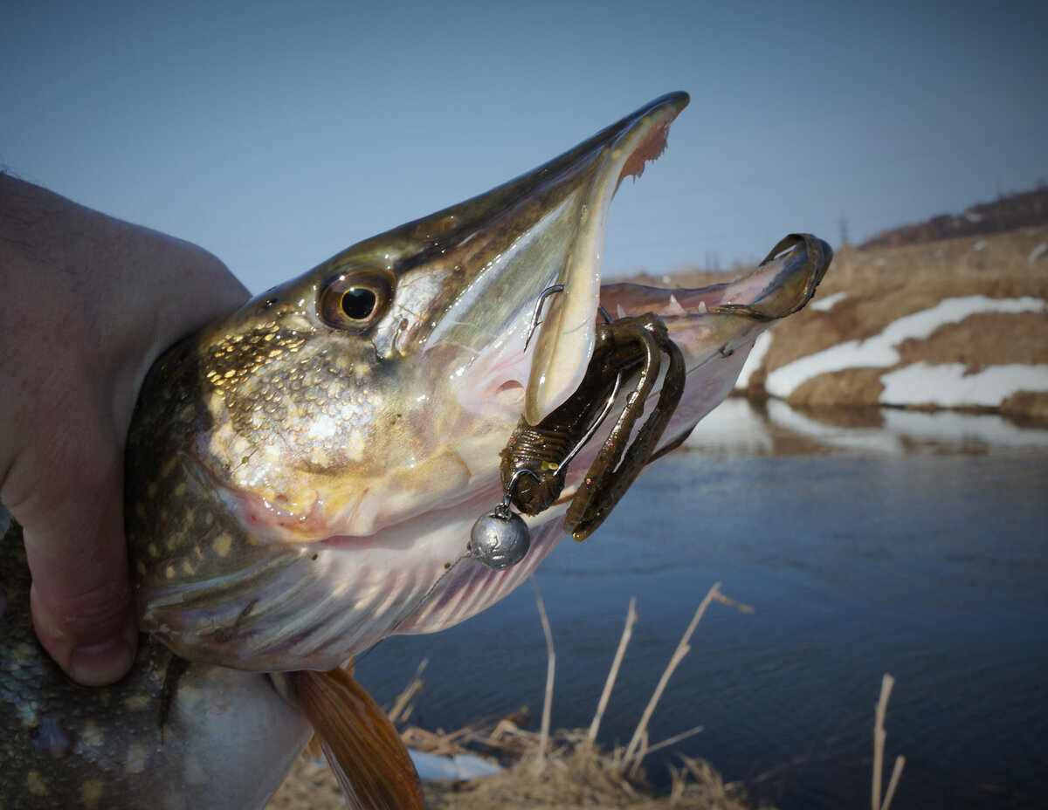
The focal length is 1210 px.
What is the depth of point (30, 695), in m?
0.29
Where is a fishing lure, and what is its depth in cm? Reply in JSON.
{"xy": [575, 429], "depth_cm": 25.7}
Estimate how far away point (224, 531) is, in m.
0.28
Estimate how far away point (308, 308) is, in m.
0.28
